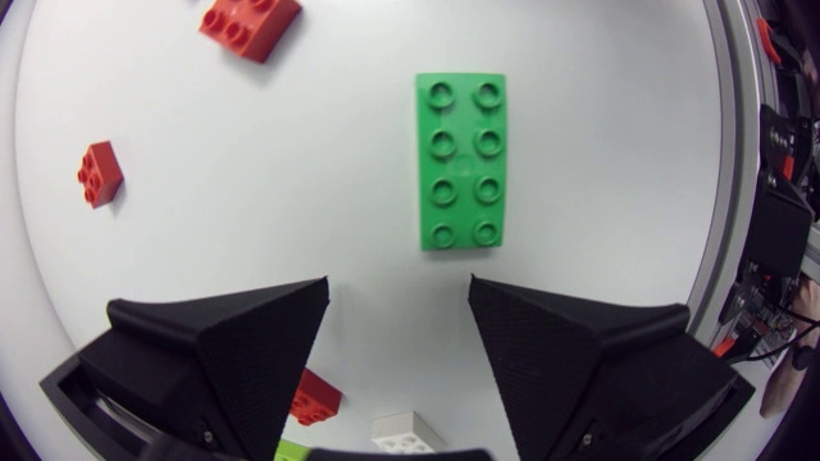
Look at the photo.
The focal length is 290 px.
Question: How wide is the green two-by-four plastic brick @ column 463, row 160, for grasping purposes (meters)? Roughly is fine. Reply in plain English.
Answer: The green two-by-four plastic brick @ column 463, row 160 is approximately 0.03 m in width.

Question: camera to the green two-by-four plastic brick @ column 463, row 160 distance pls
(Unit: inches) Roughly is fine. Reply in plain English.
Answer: The range from the camera to the green two-by-four plastic brick @ column 463, row 160 is 4 in.

